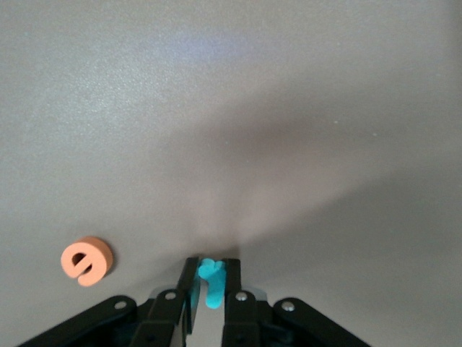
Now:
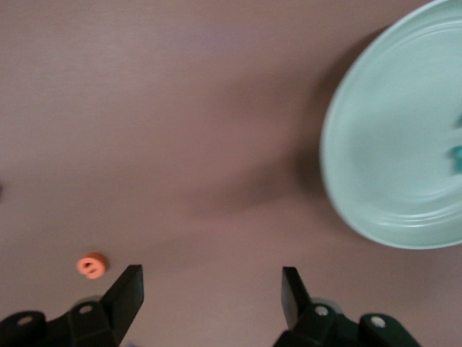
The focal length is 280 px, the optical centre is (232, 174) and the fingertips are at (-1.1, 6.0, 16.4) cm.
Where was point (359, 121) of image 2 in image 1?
out of view
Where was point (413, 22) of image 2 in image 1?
out of view
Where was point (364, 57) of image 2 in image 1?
out of view
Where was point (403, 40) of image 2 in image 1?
out of view
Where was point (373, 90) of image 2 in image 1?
out of view
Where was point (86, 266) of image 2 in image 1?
[77, 261]
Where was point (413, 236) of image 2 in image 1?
out of view
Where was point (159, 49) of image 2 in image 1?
out of view
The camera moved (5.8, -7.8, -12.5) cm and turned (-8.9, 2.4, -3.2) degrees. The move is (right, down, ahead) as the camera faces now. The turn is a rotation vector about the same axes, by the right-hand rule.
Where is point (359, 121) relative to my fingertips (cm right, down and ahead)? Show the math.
In image 1: out of view, so can't triangulate
Depth: about 22.5 cm
Right of the camera = (x - centre x) * depth / focal length = (359 - 232) * 22.5 / 280 = 10.2 cm
Down from the camera = (y - centre y) * depth / focal length = (121 - 174) * 22.5 / 280 = -4.3 cm
From the fingertips = (right, down, depth) - fingertips = (10.2, -4.3, 22.5) - (-1.1, 6.0, 16.4) = (11.3, -10.3, 6.1) cm
Between the fingers? no
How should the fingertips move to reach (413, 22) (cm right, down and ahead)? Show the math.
In image 1: out of view, so can't triangulate
Depth: about 19.1 cm
Right of the camera: about 12.5 cm
Down from the camera: about -10.5 cm
From the fingertips = (right, down, depth) - fingertips = (12.5, -10.5, 19.1) - (-1.1, 6.0, 16.4) = (13.6, -16.5, 2.7) cm
Between the fingers? no
